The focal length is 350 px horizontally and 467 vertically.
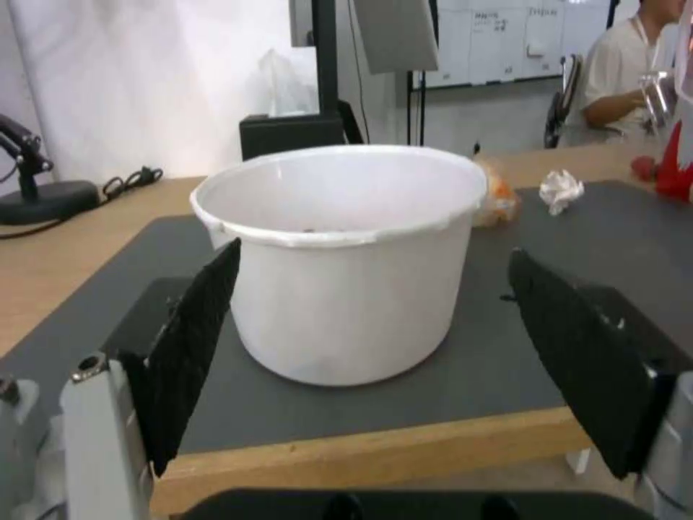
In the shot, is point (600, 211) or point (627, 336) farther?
point (600, 211)

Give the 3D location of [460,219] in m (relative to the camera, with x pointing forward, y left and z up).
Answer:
(0.219, -0.072, 0.019)

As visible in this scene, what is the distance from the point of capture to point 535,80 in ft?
9.223

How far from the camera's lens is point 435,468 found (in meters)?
0.215

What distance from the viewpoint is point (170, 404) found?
8.4 cm

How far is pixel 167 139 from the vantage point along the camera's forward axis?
768 mm

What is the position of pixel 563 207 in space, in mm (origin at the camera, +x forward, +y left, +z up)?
(495, -309, 55)

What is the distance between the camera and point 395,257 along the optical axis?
20.8cm

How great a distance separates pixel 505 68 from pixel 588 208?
103.64 inches

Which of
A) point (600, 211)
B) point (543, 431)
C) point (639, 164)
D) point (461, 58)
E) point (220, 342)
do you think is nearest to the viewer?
point (543, 431)

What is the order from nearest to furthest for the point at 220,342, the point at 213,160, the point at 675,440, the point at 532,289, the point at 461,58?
the point at 675,440, the point at 532,289, the point at 220,342, the point at 213,160, the point at 461,58

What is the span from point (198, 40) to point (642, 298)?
0.797 metres

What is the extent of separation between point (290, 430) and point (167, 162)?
71.1 cm

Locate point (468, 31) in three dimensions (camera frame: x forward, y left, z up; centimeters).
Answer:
(264.0, -93.2, 129.0)

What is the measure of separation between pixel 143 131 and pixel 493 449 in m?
0.816

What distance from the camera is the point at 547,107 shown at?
2.978 m

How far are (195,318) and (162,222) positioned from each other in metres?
0.515

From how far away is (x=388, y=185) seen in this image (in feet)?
1.193

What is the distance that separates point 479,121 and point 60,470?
3.255m

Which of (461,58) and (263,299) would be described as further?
(461,58)

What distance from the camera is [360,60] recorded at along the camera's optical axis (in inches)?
105.80

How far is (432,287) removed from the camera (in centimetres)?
23.2

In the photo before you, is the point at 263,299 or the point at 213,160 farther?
the point at 213,160
